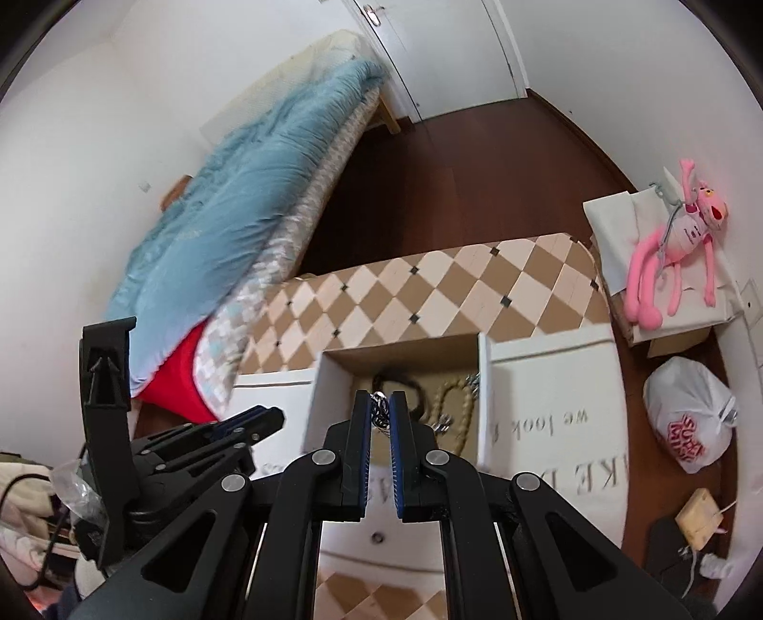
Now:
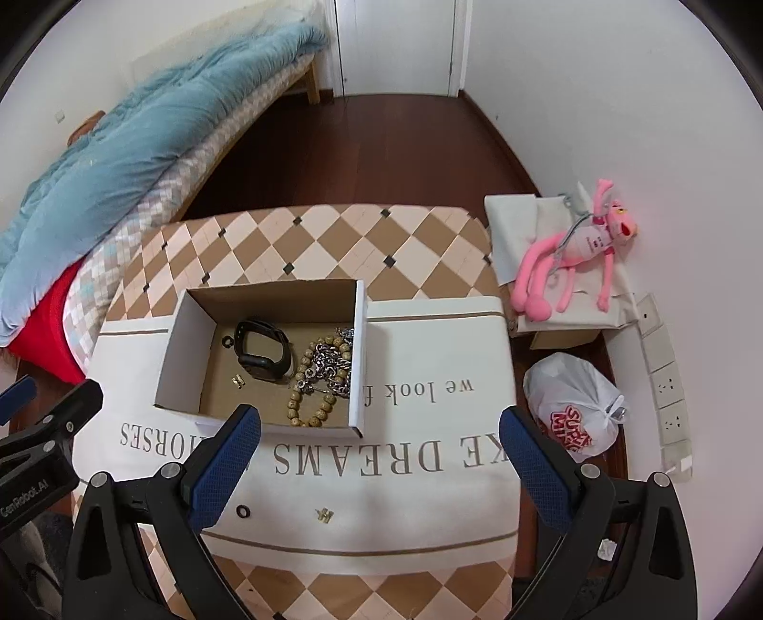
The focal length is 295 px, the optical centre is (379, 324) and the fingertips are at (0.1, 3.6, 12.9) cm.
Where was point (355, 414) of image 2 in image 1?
[483, 450]
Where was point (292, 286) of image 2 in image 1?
[423, 342]
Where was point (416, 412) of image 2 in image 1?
[538, 445]
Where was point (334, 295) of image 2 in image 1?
[459, 345]
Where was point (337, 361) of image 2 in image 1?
[466, 404]
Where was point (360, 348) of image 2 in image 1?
[486, 391]
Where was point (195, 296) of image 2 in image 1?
[333, 356]
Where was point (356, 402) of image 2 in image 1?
[485, 440]
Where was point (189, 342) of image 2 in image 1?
[330, 395]
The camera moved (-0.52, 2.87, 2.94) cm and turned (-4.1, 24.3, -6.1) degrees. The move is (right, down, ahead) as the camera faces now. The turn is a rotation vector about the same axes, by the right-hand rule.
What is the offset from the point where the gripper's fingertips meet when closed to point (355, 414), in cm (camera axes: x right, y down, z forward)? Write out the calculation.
In image 1: (483, 450)
Lens distortion: too large to triangulate
Depth by eye ≈ 18.8 cm
Right of the camera ≈ -1.6 cm
Down from the camera ≈ 5.9 cm
From the fingertips = (right, down, depth) - fingertips = (-1.6, 5.9, 18.8) - (0.1, 3.6, 12.9) = (-1.7, 2.3, 5.9) cm
Between the fingers? no
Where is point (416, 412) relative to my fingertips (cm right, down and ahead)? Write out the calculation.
In image 1: (538, 445)
Lens distortion: too large to triangulate
Depth by eye ≈ 25.8 cm
Right of the camera ≈ 3.4 cm
Down from the camera ≈ 8.0 cm
From the fingertips = (right, down, depth) - fingertips = (3.4, 8.0, 25.8) - (0.1, 3.6, 12.9) = (3.3, 4.4, 12.9) cm
Between the fingers? no
